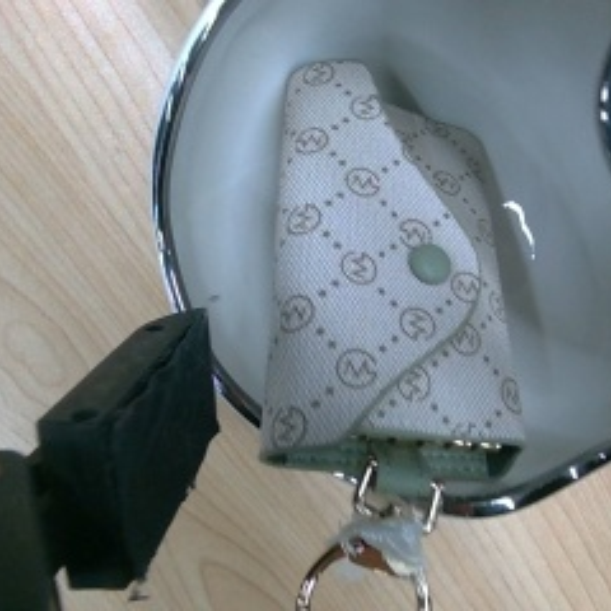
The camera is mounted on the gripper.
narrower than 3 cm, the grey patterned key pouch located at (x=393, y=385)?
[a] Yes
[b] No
b

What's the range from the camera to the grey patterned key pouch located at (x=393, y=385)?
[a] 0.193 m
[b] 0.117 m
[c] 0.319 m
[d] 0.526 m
b

